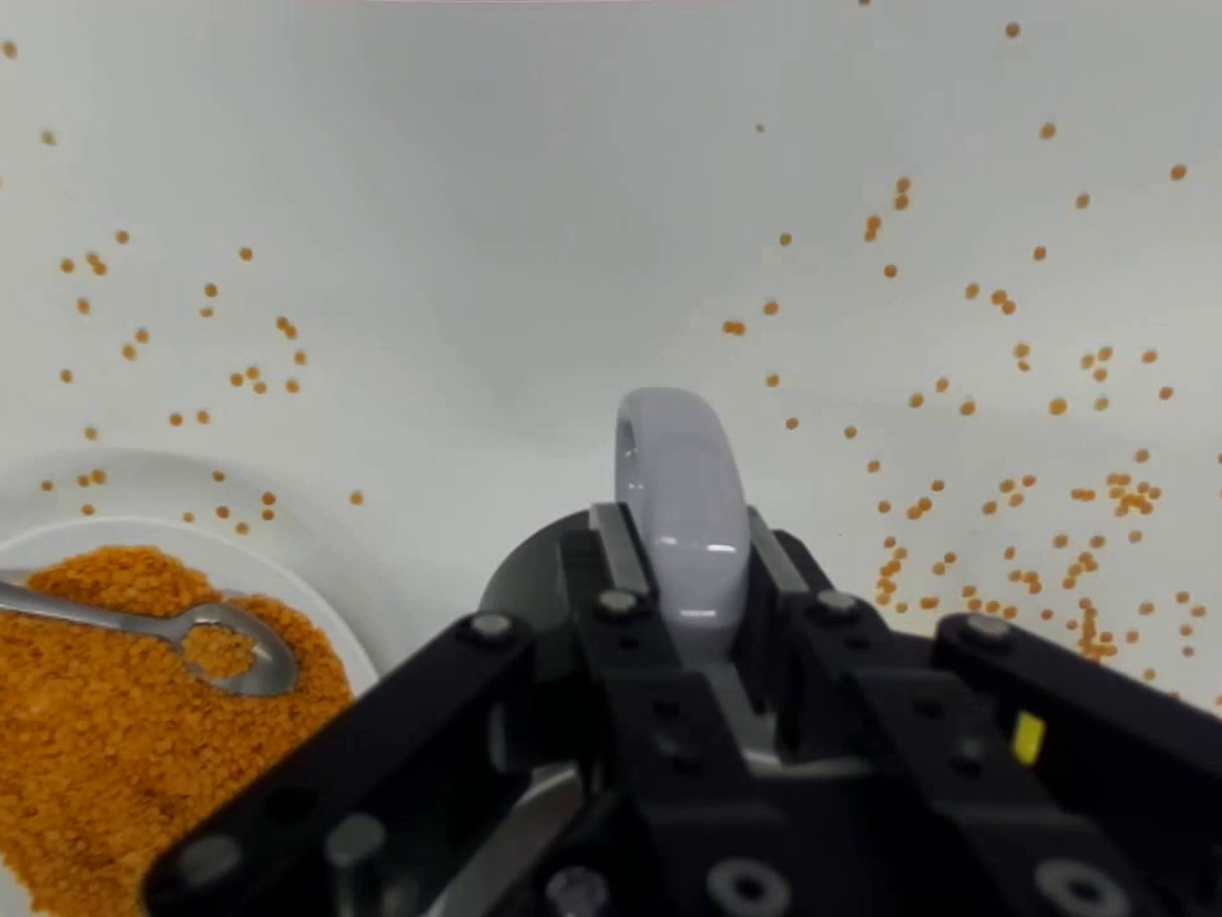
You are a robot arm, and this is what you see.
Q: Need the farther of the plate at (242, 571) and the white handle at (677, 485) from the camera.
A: The plate is more distant.
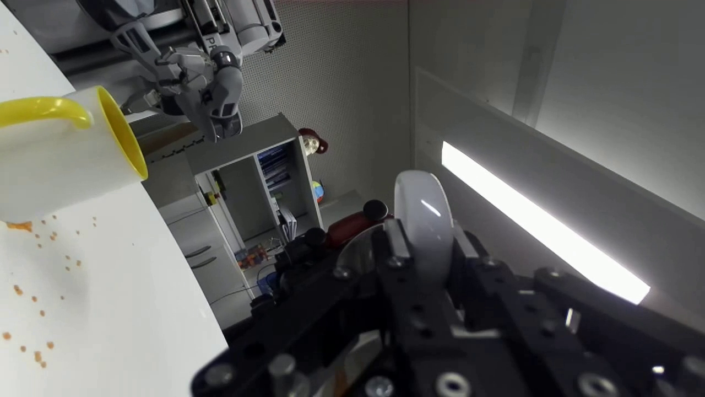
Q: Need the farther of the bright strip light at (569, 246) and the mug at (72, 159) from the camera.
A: The bright strip light is more distant.
